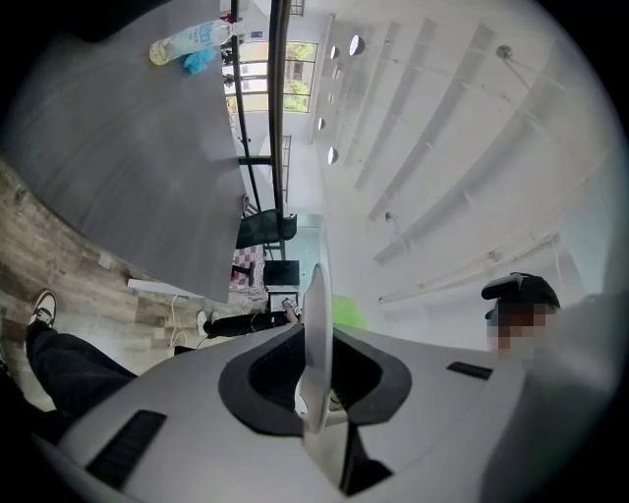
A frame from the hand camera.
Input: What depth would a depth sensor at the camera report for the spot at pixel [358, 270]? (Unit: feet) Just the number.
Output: 12.0
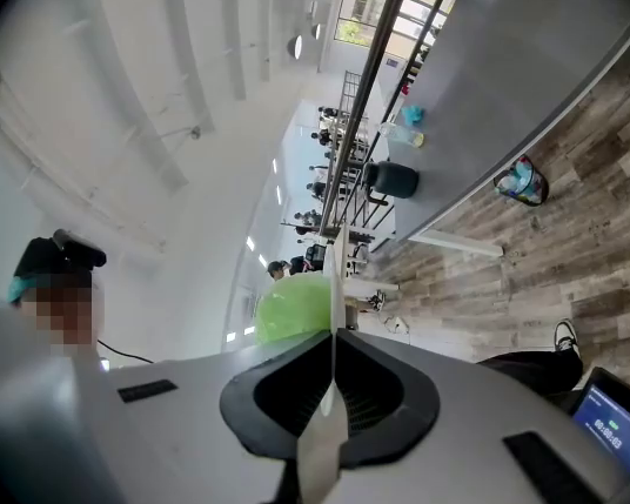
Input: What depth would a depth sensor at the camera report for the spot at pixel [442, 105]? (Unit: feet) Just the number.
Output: 1.4
